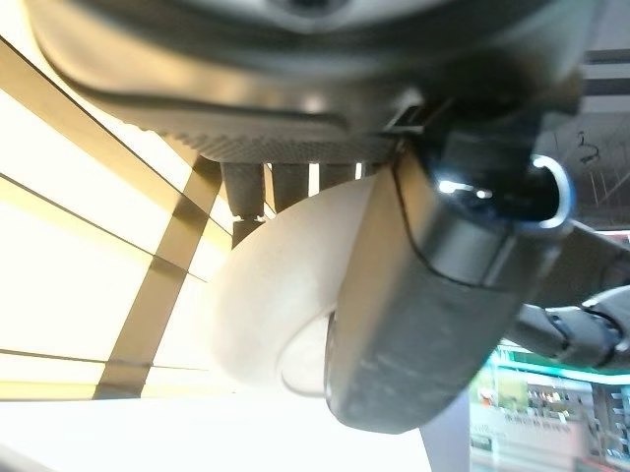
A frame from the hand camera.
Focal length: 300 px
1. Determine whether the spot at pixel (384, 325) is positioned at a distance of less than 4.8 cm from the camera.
no
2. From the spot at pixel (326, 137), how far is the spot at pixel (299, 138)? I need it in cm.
0.6 cm
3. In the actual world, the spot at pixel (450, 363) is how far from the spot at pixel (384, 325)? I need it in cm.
1.9 cm
